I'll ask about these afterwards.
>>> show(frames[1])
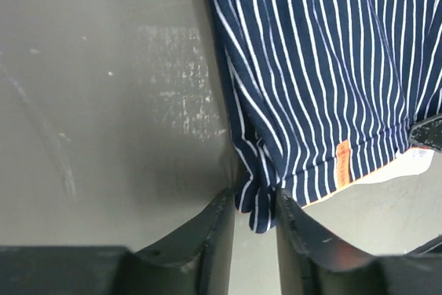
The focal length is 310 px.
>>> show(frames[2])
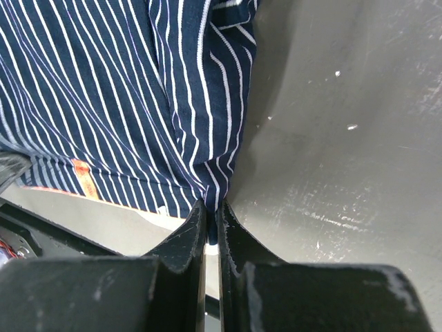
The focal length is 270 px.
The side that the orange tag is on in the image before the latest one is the right.
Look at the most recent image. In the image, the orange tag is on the left.
